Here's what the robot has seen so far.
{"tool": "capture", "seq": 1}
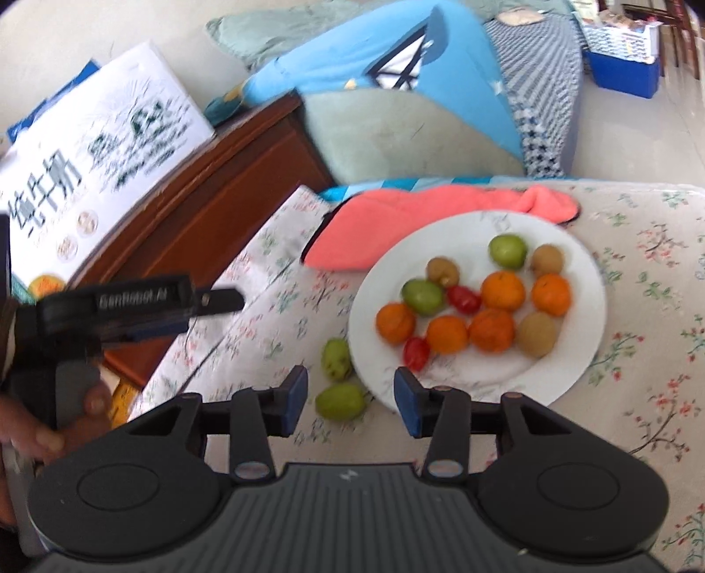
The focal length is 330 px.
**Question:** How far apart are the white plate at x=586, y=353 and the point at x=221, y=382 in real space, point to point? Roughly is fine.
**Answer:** I get 334 mm.

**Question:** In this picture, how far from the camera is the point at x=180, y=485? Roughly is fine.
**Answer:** 47 mm.

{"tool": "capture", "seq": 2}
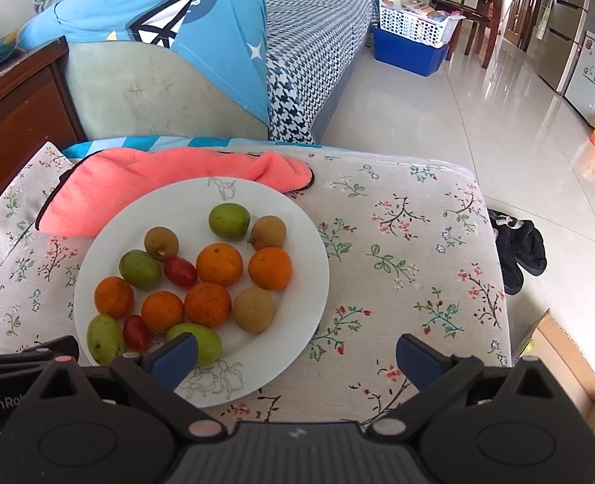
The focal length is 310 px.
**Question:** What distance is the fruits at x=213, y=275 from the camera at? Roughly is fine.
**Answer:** Its depth is about 210 mm.

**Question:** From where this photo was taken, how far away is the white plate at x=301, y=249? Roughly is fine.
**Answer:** 240 mm.

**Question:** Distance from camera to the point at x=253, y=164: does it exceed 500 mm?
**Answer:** no

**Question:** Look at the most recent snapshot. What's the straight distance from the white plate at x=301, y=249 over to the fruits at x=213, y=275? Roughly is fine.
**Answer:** That's roughly 70 mm.

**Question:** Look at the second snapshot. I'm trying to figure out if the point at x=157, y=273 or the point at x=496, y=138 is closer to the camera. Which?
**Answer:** Looks like the point at x=157, y=273.

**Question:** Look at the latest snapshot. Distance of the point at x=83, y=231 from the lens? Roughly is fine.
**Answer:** 257 mm.

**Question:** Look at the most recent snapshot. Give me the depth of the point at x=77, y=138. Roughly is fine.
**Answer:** It's roughly 403 mm from the lens.

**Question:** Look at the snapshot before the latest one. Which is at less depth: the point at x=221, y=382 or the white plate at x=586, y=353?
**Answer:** The white plate at x=586, y=353, it seems.

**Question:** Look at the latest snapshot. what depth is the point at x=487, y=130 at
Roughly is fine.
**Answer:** Looks like 1094 mm.

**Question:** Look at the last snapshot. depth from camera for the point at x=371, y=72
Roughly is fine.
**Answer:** The point at x=371, y=72 sits about 1367 mm away.

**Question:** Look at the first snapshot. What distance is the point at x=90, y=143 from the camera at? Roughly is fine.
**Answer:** 291 mm or so.

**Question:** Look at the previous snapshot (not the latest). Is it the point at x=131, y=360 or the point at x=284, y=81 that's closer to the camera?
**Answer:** The point at x=131, y=360, by the look of it.

